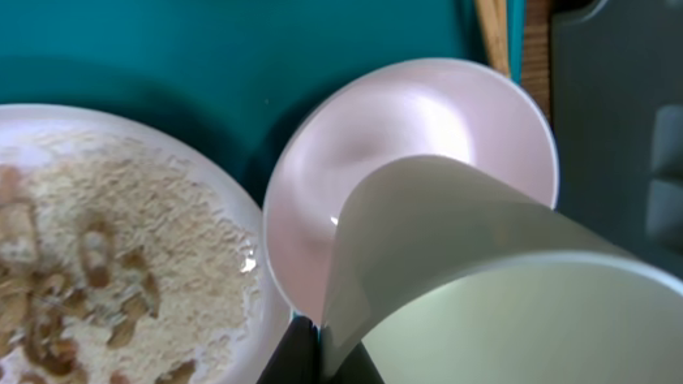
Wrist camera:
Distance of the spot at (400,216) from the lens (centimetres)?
9.6 cm
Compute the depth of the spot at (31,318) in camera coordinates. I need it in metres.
0.169 m
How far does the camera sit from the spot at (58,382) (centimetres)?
19.0 cm
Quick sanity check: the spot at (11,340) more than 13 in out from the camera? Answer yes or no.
No
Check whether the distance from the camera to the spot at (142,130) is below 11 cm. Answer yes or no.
No
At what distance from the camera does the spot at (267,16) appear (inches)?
6.6 in
